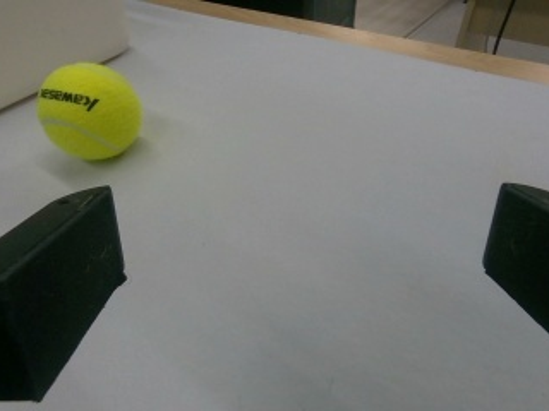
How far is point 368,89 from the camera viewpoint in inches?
13.42

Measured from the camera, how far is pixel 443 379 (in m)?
0.156

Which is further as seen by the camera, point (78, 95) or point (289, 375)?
point (78, 95)

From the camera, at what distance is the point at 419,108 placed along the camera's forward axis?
12.35 inches

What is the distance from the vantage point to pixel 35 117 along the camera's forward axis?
330mm

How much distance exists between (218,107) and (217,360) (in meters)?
0.228

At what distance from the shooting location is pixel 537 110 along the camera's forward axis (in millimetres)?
303

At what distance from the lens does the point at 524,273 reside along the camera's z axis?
7.9 centimetres

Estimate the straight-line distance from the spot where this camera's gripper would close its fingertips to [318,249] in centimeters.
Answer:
10.1

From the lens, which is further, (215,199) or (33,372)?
(215,199)

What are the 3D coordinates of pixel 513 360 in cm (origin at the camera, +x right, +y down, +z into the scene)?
(10.4, 6.7, 16.0)

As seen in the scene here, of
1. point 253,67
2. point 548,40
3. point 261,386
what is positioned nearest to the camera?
point 261,386

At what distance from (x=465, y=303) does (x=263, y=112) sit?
0.709ft

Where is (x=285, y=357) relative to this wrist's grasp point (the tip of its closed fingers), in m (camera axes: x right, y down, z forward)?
(-0.004, 0.062, 0.054)

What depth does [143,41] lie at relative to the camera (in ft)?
1.475

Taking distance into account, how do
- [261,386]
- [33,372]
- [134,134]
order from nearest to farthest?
[33,372] → [261,386] → [134,134]

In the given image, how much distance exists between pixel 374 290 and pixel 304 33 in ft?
1.292

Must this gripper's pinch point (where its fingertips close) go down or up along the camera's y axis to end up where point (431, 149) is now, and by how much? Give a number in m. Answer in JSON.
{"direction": "up", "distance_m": 0.047}

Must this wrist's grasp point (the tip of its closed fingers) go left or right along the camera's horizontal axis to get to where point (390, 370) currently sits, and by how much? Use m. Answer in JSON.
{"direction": "right", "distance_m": 0.041}

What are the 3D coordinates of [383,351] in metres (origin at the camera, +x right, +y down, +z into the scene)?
(0.049, 0.066, 0.166)

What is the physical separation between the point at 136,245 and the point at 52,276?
0.522ft

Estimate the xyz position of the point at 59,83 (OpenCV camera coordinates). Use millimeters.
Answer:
(-137, -78, 237)

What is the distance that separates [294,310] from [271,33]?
0.379 metres

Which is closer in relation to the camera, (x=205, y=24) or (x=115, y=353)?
(x=115, y=353)

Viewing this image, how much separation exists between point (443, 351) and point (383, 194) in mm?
105

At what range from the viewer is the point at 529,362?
0.160 m

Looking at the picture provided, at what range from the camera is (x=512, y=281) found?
0.082 metres
